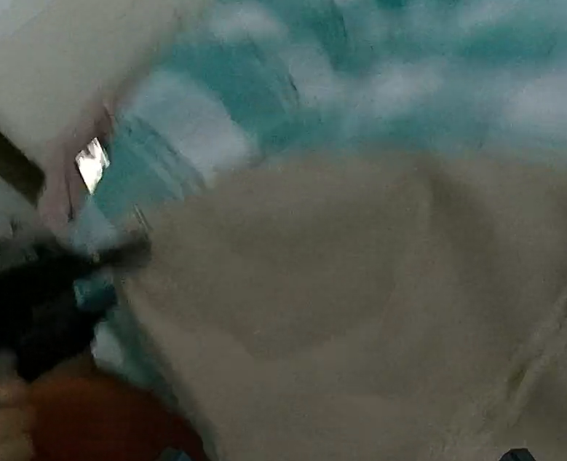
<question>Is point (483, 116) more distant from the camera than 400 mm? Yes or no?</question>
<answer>No.</answer>
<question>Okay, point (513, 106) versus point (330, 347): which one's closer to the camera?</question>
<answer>Point (330, 347).</answer>
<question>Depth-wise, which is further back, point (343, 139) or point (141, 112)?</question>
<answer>Point (141, 112).</answer>
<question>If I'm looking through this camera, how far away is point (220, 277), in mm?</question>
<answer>271 mm.</answer>
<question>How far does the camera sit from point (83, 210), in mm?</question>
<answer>474 mm.</answer>
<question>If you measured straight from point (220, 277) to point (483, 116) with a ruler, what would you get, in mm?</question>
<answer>220 mm.</answer>
